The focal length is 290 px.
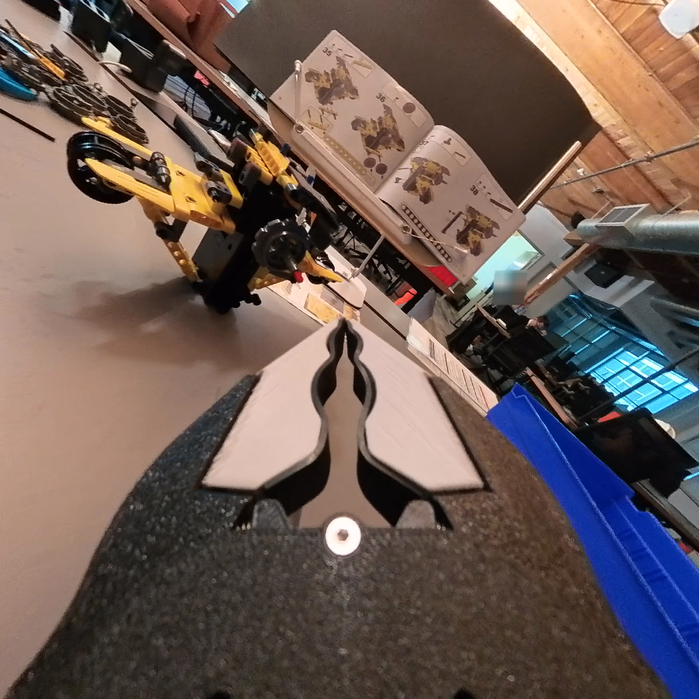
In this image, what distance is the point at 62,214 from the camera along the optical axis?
0.206 metres

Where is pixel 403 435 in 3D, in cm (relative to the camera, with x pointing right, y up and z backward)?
(1.4, -2.2, -7.6)

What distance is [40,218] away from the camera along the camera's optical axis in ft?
0.629

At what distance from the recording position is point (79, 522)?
0.355 ft

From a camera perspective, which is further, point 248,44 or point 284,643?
point 248,44

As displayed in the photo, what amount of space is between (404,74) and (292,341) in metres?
0.395

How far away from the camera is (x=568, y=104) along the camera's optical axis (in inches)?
15.81

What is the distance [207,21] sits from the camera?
157.9cm

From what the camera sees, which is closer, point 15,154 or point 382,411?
point 382,411

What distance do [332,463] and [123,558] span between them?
0.169 m

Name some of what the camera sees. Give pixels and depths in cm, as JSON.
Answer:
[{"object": "blue bin", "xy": [589, 510], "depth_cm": 19.6}, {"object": "open instruction booklet", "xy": [397, 151], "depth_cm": 39.3}]

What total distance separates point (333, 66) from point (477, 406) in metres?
0.577

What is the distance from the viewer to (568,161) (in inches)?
16.24

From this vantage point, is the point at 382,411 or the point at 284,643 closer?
the point at 284,643

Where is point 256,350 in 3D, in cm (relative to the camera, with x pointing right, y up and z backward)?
(-7.8, -0.1, -24.4)

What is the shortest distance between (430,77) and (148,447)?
0.523 m

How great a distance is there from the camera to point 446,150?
38.5 cm

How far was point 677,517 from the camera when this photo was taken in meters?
2.004
